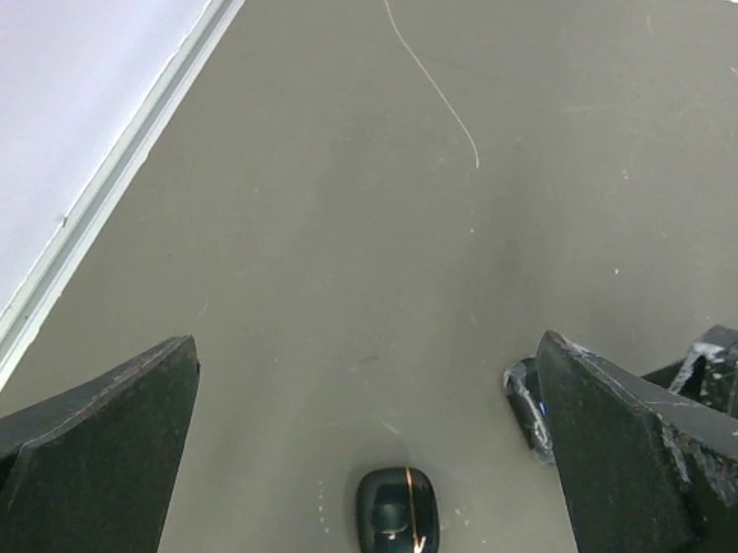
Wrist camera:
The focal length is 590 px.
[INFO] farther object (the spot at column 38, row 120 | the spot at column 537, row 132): spot at column 537, row 132
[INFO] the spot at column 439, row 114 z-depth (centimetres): 46.8
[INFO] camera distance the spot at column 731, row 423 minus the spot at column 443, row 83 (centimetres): -39.1
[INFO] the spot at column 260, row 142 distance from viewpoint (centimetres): 44.5
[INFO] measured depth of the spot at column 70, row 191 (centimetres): 43.1
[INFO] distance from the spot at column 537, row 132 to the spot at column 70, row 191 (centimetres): 35.9
